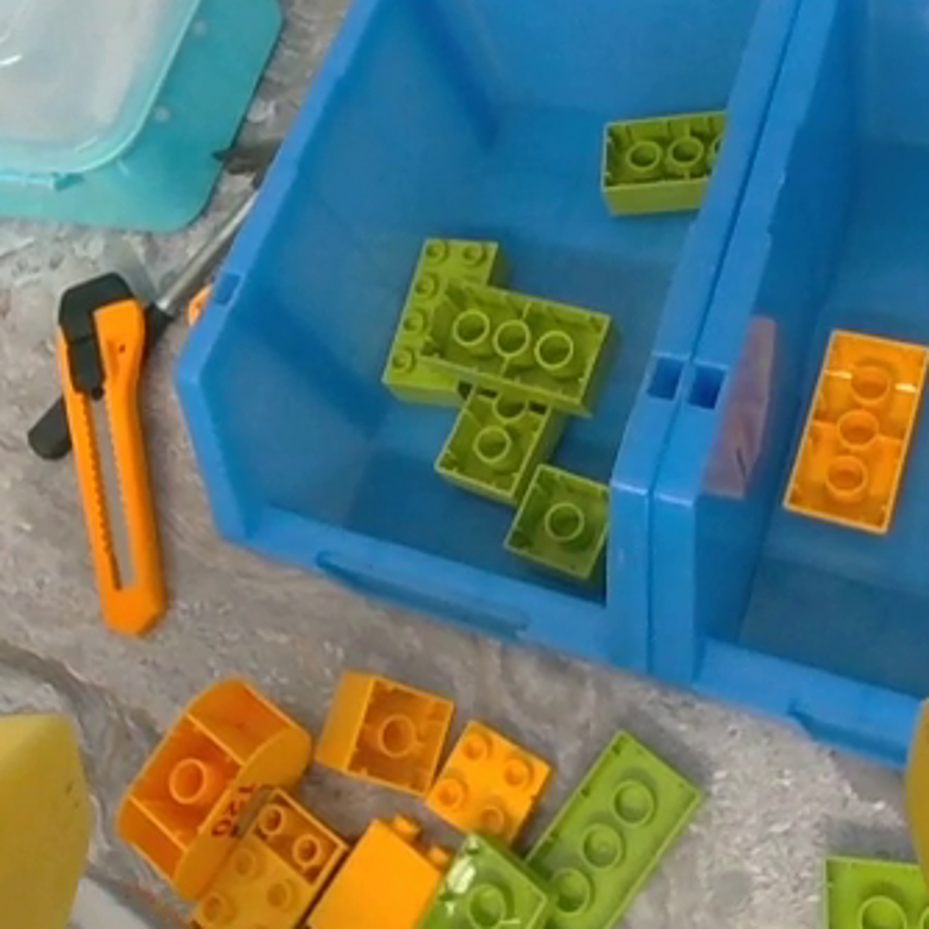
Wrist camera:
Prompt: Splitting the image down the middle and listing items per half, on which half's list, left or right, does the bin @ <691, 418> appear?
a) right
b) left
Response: a

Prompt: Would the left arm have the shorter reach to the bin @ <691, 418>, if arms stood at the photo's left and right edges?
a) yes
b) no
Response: b

